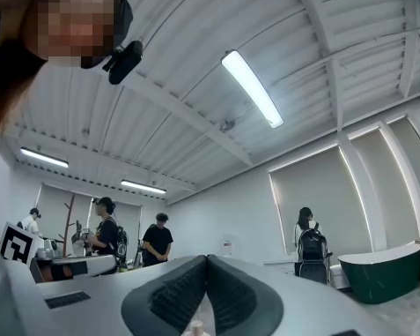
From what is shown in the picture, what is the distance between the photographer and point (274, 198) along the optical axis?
282.0cm

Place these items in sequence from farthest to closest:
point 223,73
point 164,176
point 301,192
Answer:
1. point 164,176
2. point 301,192
3. point 223,73

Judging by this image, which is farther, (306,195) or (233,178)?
(233,178)

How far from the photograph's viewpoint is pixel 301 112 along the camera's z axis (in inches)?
83.60

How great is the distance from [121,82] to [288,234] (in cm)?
377.5

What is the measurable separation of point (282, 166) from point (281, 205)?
0.917 m

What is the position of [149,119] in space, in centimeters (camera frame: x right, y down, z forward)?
(-101.2, -84.1, 210.0)

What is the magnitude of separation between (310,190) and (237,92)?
7.764 feet

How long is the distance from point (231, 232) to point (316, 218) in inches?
80.72

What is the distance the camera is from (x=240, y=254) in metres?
2.788

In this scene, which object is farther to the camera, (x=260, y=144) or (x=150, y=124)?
(x=260, y=144)

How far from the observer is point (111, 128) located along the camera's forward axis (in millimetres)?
2100

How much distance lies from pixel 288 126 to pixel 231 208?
94.97 inches

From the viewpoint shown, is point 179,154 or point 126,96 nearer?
point 126,96

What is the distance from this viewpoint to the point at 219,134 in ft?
7.952

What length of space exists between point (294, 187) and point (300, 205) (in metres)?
0.410

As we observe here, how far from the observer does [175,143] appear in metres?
2.666

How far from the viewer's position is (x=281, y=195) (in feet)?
9.089

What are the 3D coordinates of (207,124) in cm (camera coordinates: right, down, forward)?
(-4.1, -72.3, 220.4)

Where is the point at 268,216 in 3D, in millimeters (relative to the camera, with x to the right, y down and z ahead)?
(1337, 1072, 2755)

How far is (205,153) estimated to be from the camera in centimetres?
303.5

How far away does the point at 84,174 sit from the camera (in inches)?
126.86

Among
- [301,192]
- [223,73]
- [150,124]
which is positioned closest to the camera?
[223,73]
